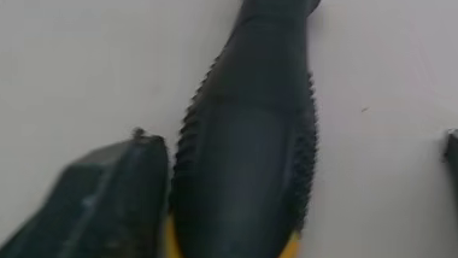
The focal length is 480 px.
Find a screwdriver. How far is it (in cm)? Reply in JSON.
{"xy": [244, 156], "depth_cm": 8.2}
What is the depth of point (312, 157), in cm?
8.8
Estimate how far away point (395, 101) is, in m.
0.11
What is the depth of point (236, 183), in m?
0.08
